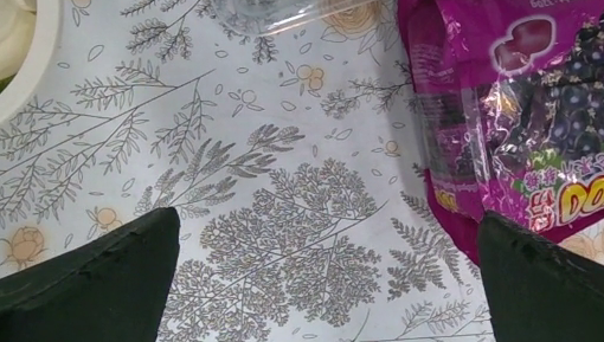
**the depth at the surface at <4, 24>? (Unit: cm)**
20.7 centimetres, roughly.

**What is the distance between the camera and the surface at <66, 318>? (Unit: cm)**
That's 9.1 centimetres.

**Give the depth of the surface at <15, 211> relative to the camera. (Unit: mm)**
It's roughly 290 millimetres from the lens.

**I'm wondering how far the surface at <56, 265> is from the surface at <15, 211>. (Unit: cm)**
About 21.8 centimetres apart.

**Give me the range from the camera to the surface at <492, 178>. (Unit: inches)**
About 10.3 inches.

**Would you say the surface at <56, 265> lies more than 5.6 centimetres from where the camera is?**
Yes

